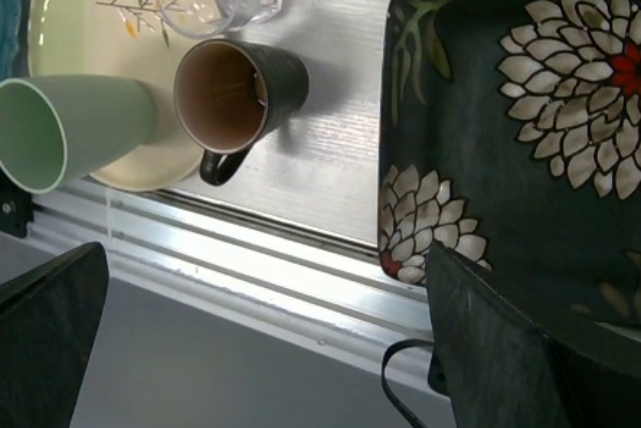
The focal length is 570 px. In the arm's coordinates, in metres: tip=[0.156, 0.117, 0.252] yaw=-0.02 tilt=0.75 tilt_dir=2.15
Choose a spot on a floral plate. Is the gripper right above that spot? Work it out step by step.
Floral plate: pixel (558, 101)
Where the gripper would land: (459, 122)
Error right in the picture ≈ 0.054 m
Error up in the picture ≈ 0.015 m
Picture right, in the arm's axes = (cos(yaw), sin(yaw)) = (cos(-0.02), sin(-0.02)) = (1.000, -0.020)
Picture up, in the arm's axes = (-sin(yaw), cos(yaw)) = (0.020, 1.000)
Move = error right × picture right + error up × picture up = 0.054 × (1.000, -0.020) + 0.015 × (0.020, 1.000) = (0.054, 0.014) m
Goal = tip + move = (0.156, 0.117) + (0.054, 0.014) = (0.210, 0.131) m
Length of the move = √(0.054² + 0.014²) = 0.056 m
Lined up (within 0.02 m)? 0.056 ≥ 0.02, so no
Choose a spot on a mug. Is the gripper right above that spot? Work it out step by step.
Mug: pixel (101, 124)
Where the gripper would land: (459, 122)
Error right in the picture ≈ -0.226 m
Error up in the picture ≈ -0.008 m
Picture right, in the arm's axes = (cos(yaw), sin(yaw)) = (cos(-0.02), sin(-0.02)) = (1.000, -0.020)
Picture up, in the arm's axes = (-sin(yaw), cos(yaw)) = (0.020, 1.000)
Move = error right × picture right + error up × picture up = -0.226 × (1.000, -0.020) + (-0.008) × (0.020, 1.000) = (-0.226, -0.003) m
Goal = tip + move = (0.156, 0.117) + (-0.226, -0.003) = (-0.070, 0.114) m
Length of the move = √((-0.226)² + (-0.003)²) = 0.226 m
Lined up (within 0.02 m)? 0.226 ≥ 0.02, so no
